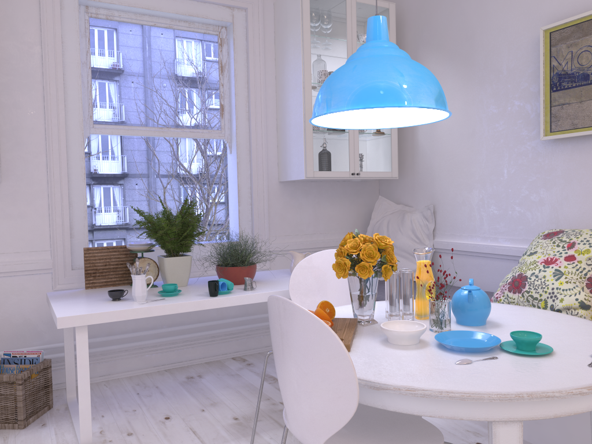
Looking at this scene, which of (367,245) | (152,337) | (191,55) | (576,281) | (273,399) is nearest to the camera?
(367,245)

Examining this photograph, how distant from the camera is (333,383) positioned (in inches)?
48.6

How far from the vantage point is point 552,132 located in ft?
9.31

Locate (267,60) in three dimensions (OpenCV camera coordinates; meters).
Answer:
(-0.21, -1.18, 3.75)

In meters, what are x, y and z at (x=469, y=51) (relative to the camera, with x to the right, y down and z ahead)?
(1.15, -1.13, 3.40)

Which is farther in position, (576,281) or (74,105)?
(74,105)

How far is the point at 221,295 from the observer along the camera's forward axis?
2.60 metres

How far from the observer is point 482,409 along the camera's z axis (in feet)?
4.04

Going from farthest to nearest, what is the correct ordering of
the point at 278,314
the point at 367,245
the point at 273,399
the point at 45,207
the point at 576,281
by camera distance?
the point at 45,207, the point at 273,399, the point at 576,281, the point at 367,245, the point at 278,314

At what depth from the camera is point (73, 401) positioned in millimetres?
2832

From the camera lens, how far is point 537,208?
3.01 meters

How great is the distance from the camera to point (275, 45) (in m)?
3.78

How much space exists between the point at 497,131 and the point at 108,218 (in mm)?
4852

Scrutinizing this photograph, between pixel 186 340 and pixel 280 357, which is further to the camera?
pixel 186 340

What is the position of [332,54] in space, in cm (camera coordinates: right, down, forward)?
(26, -117, 356)

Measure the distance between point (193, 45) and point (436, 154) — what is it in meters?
1.90

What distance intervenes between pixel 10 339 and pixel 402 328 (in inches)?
95.2

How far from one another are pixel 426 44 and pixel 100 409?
3204 mm

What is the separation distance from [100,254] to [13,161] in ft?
2.47

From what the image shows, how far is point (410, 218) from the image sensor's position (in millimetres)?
3854

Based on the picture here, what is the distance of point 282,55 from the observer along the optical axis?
12.1ft

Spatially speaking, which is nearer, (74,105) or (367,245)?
(367,245)

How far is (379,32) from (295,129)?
1.58m
